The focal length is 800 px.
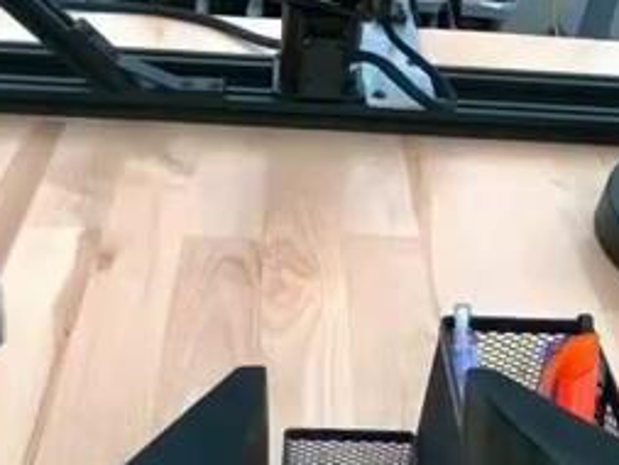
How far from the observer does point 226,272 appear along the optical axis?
434mm

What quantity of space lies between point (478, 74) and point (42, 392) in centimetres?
39.9

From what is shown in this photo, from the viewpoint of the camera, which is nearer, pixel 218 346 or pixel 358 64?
pixel 218 346

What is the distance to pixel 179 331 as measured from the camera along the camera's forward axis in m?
0.396

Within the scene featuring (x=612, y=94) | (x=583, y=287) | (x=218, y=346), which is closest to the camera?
(x=218, y=346)

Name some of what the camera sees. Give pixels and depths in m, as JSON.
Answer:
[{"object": "pen", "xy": [566, 368], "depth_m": 0.244}]

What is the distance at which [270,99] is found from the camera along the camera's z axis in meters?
0.551

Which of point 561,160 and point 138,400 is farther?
point 561,160

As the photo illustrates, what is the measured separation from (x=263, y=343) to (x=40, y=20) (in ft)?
0.884

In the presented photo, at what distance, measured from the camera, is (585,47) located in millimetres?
695

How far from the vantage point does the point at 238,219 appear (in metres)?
0.473

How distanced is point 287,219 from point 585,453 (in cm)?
40.2

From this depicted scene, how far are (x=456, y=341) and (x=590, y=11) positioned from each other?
2.468m

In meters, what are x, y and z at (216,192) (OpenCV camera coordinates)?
(-0.058, -0.025, 0.492)

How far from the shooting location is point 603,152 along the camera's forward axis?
0.562m

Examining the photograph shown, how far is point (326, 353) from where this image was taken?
392 millimetres

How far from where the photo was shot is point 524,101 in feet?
1.949

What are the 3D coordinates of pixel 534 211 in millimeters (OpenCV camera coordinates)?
(140, -13, 500)
